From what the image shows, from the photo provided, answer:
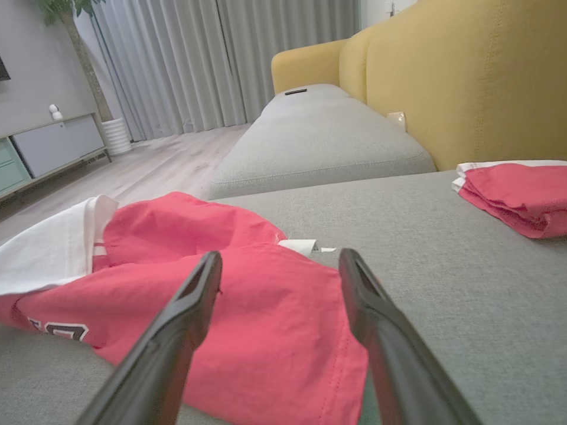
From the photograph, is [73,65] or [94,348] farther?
[73,65]

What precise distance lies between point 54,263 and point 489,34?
70.2cm

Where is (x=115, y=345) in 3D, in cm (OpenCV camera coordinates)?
(-13.0, 10.2, 21.2)

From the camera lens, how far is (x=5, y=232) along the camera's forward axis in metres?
1.615

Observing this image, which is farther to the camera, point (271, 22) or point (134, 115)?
point (134, 115)

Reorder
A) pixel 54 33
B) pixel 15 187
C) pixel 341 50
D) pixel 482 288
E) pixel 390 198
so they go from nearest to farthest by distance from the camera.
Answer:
pixel 482 288, pixel 390 198, pixel 15 187, pixel 341 50, pixel 54 33

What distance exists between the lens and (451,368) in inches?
6.62

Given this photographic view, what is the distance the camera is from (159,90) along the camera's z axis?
371.7 cm

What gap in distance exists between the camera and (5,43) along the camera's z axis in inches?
91.18

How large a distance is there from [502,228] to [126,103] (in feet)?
14.501

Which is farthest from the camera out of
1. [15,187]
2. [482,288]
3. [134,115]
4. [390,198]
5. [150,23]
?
[134,115]

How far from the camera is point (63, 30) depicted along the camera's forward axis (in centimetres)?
296.6

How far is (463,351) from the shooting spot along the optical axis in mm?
176

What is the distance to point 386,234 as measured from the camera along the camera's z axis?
294 mm

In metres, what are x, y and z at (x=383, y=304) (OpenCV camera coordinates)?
(0.027, 0.025, 0.078)

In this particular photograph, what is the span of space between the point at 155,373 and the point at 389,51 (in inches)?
48.77

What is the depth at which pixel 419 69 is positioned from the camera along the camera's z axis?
0.786m

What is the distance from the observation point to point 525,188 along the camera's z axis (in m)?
0.286

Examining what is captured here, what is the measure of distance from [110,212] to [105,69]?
4278 millimetres

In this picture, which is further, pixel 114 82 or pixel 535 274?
pixel 114 82

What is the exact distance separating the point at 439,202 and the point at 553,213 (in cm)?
11.1

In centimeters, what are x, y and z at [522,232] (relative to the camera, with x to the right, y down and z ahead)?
(21.9, 1.9, 26.5)

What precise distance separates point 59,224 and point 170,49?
12.941 ft
